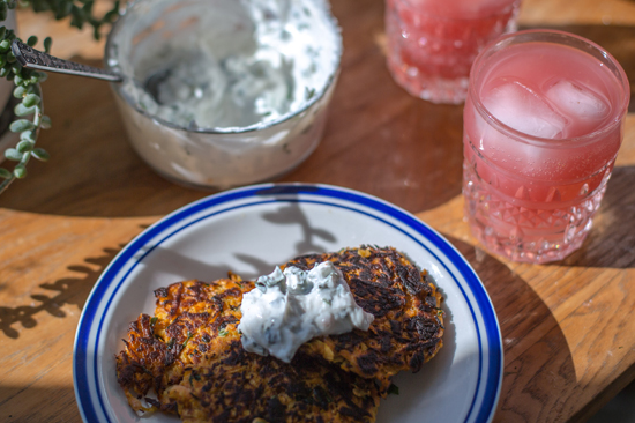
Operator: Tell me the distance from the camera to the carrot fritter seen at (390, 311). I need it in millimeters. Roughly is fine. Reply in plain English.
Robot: The camera's distance to the carrot fritter seen at (390, 311) comes out to 460 mm.
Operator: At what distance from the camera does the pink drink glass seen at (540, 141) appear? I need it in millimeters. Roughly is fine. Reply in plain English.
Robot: The distance between the lens and the pink drink glass seen at (540, 141) is 450 mm.
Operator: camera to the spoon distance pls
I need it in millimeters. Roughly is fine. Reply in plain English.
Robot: Along the camera's viewing axis, the spoon is 483 mm out.
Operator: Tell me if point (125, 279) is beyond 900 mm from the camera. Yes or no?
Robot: no
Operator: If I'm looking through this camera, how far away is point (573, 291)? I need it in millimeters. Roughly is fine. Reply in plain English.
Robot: Seen from the camera, point (573, 291) lies at a depth of 505 mm.
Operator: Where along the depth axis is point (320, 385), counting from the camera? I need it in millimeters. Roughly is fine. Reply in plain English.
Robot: Point (320, 385) has a depth from the camera of 441 mm.
